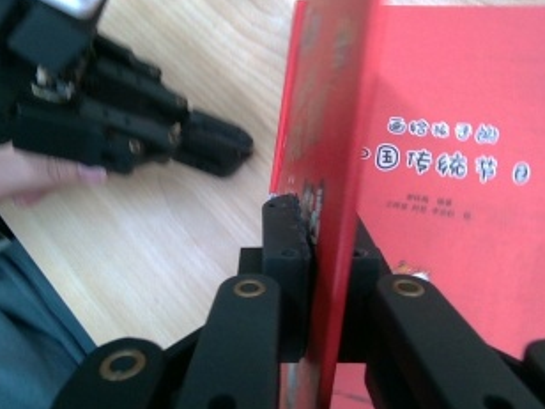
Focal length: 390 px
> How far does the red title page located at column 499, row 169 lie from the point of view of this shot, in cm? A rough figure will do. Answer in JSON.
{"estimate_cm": 20}
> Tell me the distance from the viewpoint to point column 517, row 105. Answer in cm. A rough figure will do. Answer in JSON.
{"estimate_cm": 20}
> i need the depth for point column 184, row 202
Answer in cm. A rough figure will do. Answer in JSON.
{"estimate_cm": 26}
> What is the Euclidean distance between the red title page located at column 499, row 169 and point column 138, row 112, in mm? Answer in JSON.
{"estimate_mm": 194}
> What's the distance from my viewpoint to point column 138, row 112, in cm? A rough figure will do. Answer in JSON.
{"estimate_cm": 21}
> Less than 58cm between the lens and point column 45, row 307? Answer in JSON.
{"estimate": true}
